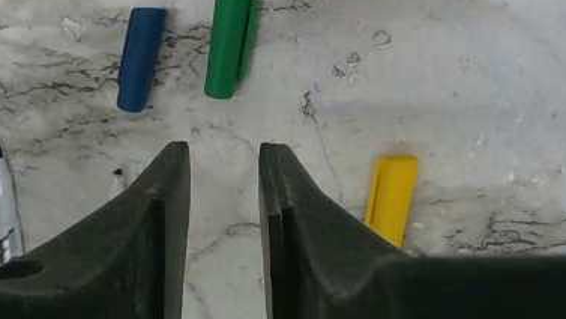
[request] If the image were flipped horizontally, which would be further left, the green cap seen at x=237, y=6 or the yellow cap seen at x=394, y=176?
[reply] the yellow cap
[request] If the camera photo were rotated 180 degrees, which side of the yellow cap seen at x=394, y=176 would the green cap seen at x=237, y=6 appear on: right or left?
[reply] right
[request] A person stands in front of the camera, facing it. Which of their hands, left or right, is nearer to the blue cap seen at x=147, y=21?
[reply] right
